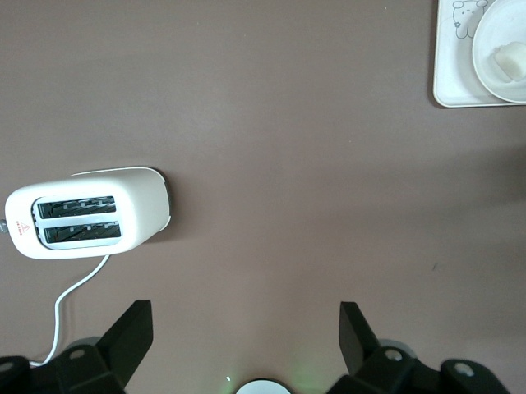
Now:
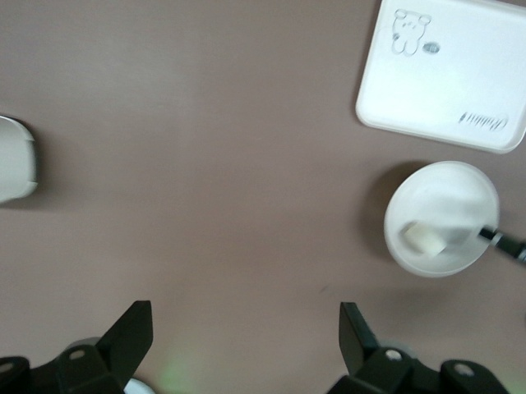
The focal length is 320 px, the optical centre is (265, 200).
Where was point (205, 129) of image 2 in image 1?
[303, 142]
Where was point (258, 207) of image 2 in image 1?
[360, 201]
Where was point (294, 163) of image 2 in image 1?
[385, 156]
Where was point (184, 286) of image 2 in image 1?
[304, 286]
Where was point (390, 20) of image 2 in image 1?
[450, 11]
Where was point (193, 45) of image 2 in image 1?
[282, 75]
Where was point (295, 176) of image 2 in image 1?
[388, 166]
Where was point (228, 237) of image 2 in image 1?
[337, 234]
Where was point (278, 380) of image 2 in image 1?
hidden
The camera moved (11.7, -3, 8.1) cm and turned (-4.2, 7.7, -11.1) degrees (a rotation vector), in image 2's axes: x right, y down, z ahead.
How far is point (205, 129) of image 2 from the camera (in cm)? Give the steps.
Match in image 1: (303, 142)
Lens distortion: small
With the camera's turn undone = (303, 142) rotated by (4.2, -7.7, 11.1) degrees = (273, 123)
Disparity in x = 273 − 205 = 68 px
Pixels from centre = 273 − 265 = 8 px
Depth = (focal length × move right − pixels from centre × move ahead) ÷ disparity = (320 × 11.7 − 8 × 8.1) ÷ 68 = (3744 − 64.8) ÷ 68 = 3679.2 ÷ 68 = 54.1 cm
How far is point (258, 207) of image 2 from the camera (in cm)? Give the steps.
Match in image 1: (360, 201)
Lens distortion: small
With the camera's turn undone = (360, 201) rotated by (4.2, -7.7, 11.1) degrees = (315, 192)
Disparity in x = 315 − 258 = 57 px
Pixels from centre = 315 − 265 = 50 px
Depth = (focal length × move right − pixels from centre × move ahead) ÷ disparity = (320 × 11.7 − 50 × 8.1) ÷ 57 = (3744 − 405) ÷ 57 = 3339 ÷ 57 = 58.6 cm
